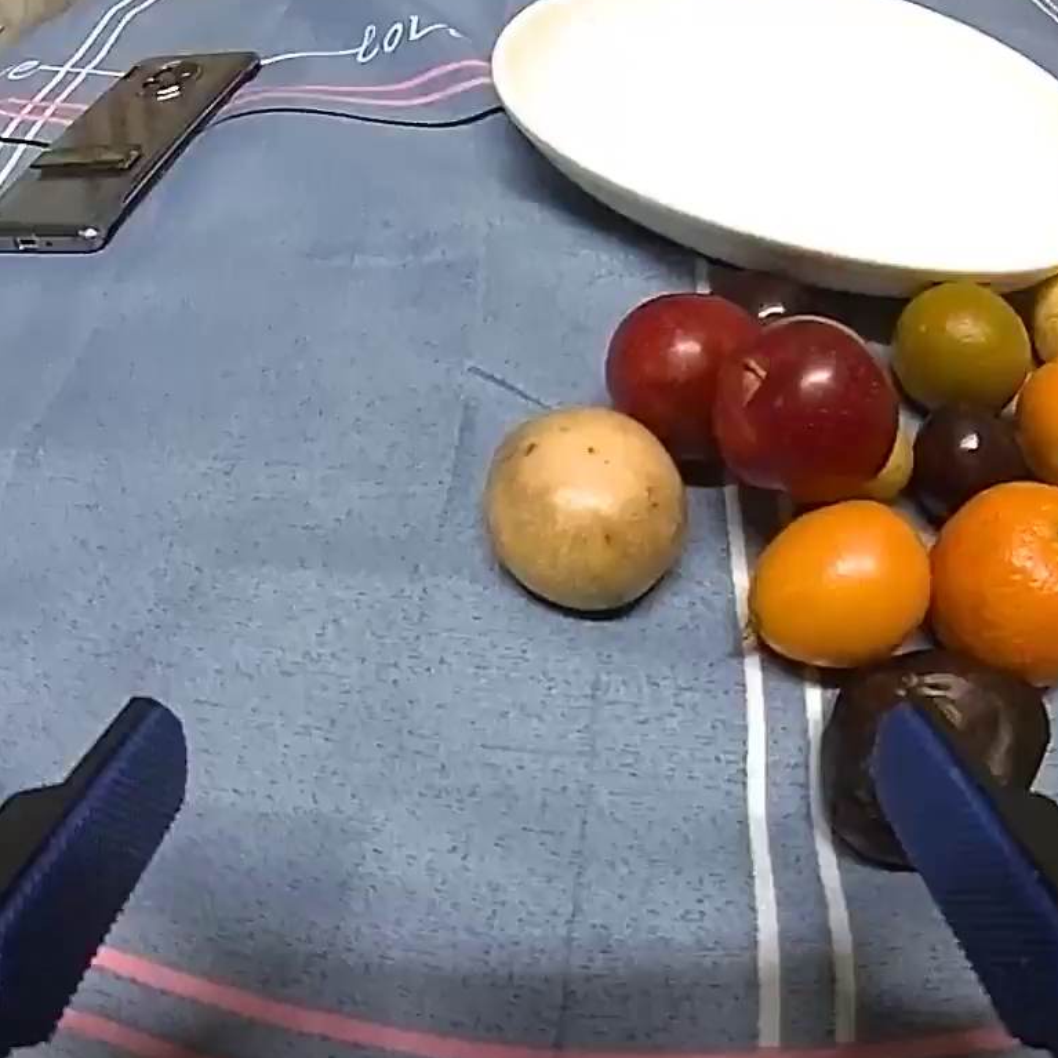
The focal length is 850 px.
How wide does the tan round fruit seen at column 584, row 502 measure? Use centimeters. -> Maybe 4 cm.
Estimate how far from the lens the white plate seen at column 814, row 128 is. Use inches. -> Looks like 12 in.
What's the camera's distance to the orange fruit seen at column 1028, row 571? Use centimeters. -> Maybe 15 cm.
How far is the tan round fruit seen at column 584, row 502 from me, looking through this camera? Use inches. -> Approximately 7 in.
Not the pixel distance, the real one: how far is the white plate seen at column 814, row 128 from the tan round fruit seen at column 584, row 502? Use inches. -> About 9 in, straight-line.
